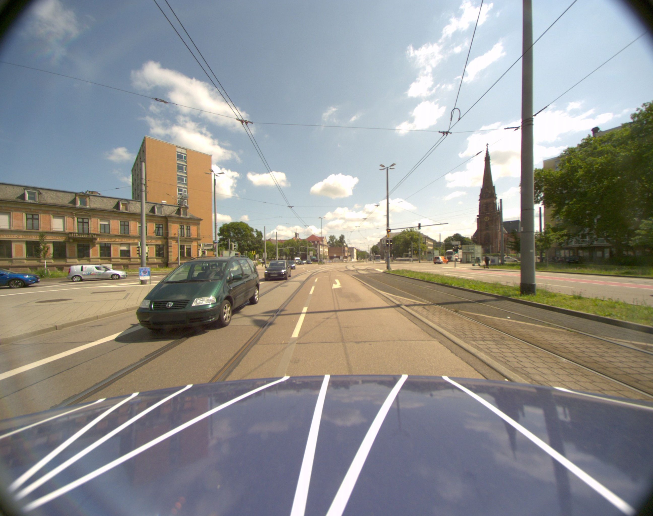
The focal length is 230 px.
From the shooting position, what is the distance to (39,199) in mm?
35414

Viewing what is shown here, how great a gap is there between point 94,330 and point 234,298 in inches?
151

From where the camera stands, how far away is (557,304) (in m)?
7.45

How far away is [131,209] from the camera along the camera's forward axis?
1725 inches

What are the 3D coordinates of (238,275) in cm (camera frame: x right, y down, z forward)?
(-270, 44, 690)

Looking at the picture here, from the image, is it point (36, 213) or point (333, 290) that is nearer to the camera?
point (333, 290)

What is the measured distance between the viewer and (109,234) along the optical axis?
40.9 m

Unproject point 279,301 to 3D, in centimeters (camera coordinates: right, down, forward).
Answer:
(-200, 170, 942)

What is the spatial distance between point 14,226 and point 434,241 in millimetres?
87210

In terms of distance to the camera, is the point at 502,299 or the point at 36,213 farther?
the point at 36,213

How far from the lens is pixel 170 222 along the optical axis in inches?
1837

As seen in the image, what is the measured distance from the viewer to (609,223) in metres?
31.9

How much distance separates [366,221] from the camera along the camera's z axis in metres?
23.3

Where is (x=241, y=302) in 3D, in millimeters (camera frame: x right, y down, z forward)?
(-2524, 1244, 6748)

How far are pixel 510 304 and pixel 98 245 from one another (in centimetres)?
5642

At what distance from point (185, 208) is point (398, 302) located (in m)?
53.8

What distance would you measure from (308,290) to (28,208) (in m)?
50.3

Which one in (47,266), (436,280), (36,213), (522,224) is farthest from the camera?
(36,213)

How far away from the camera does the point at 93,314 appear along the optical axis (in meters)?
7.41

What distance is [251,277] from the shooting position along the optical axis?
7934 mm

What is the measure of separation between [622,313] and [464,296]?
13.8 ft

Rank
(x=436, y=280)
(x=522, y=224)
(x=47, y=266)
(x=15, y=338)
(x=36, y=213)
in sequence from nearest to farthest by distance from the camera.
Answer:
(x=15, y=338), (x=522, y=224), (x=436, y=280), (x=47, y=266), (x=36, y=213)
